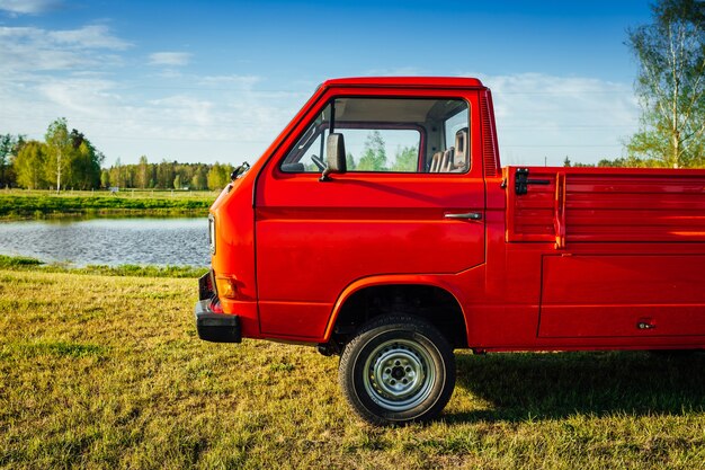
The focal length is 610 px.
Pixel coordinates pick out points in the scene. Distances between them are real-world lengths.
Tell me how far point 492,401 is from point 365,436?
1.37 meters

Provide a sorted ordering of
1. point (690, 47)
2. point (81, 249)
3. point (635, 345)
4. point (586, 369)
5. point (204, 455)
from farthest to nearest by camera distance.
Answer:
1. point (690, 47)
2. point (81, 249)
3. point (586, 369)
4. point (635, 345)
5. point (204, 455)

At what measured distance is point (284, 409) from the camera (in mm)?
4656

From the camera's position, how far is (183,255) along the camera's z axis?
20734 mm

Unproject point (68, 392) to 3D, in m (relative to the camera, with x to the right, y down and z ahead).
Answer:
(-2.31, 1.28, 4.92)

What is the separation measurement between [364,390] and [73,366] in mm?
2963

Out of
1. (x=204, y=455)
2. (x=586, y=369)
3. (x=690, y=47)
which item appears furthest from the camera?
(x=690, y=47)

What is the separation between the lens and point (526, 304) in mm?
4344

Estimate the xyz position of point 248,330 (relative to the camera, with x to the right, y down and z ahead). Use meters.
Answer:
(-0.75, 0.69, 4.37)

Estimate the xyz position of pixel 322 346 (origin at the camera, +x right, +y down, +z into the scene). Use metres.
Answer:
(-0.24, 0.91, 4.96)

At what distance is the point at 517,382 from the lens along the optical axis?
5383 mm

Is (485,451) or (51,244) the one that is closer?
(485,451)

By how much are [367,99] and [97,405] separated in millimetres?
3113

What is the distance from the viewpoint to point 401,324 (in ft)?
14.2

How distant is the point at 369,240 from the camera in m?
4.22

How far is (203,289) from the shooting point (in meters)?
5.41

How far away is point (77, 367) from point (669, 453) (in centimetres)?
489

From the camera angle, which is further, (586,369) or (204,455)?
(586,369)

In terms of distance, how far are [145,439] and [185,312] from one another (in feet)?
14.0

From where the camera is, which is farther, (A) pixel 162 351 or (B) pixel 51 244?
(B) pixel 51 244

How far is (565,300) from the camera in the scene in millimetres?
4359

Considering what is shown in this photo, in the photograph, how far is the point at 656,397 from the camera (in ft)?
16.1

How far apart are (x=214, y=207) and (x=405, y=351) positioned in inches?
69.3
